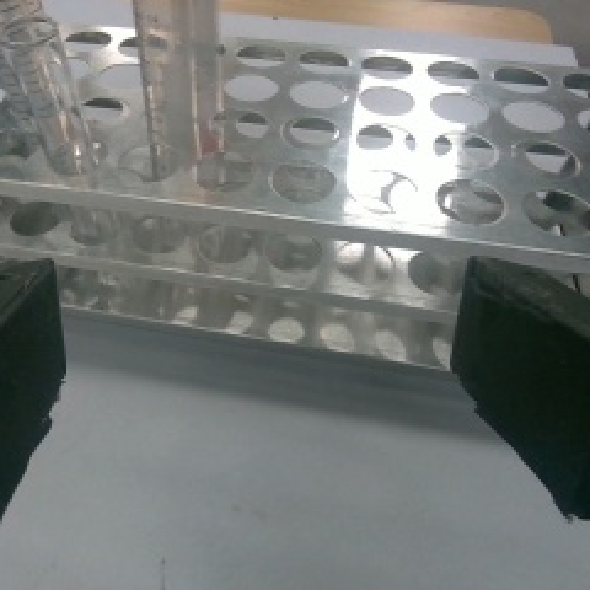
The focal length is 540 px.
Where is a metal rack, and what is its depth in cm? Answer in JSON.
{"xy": [411, 161], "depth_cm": 16.0}
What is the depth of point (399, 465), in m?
0.178
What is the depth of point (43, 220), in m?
0.195
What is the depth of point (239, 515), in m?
0.169
